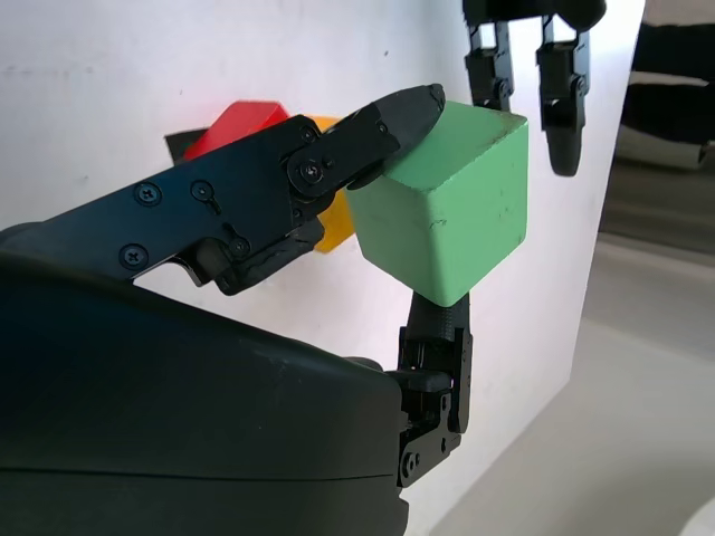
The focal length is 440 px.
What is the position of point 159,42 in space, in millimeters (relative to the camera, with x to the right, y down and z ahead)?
(-103, -112, 215)

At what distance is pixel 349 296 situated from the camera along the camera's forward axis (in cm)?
36.0

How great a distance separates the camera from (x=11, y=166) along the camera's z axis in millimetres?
189

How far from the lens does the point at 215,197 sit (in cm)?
7.8

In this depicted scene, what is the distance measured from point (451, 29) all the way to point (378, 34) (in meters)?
0.09

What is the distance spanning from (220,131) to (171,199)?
0.18 m

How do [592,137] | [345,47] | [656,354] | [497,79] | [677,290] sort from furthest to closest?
[677,290]
[656,354]
[592,137]
[497,79]
[345,47]

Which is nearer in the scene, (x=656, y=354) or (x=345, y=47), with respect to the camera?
(x=345, y=47)

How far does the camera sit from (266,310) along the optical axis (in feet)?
1.00

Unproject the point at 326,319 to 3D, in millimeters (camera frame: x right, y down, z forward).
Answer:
(-32, 40, 348)

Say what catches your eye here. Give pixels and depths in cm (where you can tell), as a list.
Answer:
- green block [446, 201]
- red block [240, 122]: 22.9 cm

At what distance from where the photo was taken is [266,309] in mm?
306

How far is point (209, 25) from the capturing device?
0.23 meters

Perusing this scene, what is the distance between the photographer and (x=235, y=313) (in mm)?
290

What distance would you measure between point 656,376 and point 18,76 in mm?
1357

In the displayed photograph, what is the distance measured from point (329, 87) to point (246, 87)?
2.44 inches

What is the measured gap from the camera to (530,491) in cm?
74.4

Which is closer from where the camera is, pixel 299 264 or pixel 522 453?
pixel 299 264
